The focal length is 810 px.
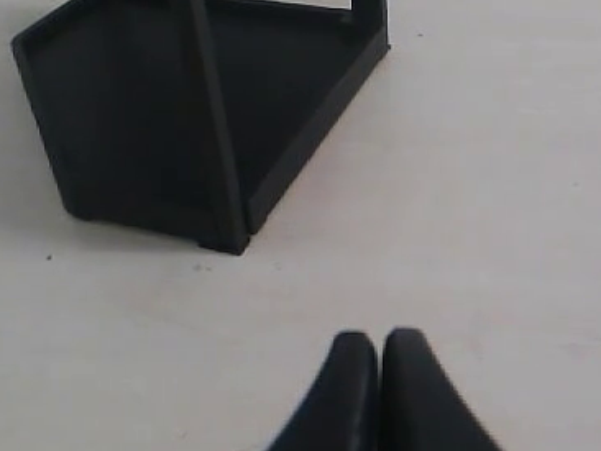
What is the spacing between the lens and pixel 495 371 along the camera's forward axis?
1.088ft

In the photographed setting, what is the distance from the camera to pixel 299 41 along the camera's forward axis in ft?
1.784

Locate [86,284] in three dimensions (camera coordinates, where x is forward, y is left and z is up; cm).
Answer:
(40.4, 10.1, -2.8)

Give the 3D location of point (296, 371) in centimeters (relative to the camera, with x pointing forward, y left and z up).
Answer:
(34.6, 0.1, -6.1)

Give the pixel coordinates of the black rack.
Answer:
[191, 107]

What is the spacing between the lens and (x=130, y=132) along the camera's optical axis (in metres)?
0.474

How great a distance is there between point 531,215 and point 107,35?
13.00 inches

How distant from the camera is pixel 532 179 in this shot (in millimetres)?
426

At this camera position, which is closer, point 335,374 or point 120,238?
point 335,374

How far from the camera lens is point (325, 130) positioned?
47.3 centimetres

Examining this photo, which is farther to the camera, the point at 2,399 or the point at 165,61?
the point at 165,61

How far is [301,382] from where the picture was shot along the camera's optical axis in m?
0.341

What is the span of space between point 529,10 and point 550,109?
13.8 cm

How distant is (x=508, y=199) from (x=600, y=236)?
52mm

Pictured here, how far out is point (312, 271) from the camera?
0.391 metres

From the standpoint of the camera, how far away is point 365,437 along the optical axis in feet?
0.290

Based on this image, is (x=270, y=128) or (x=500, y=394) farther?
(x=270, y=128)

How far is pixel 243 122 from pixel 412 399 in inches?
15.32
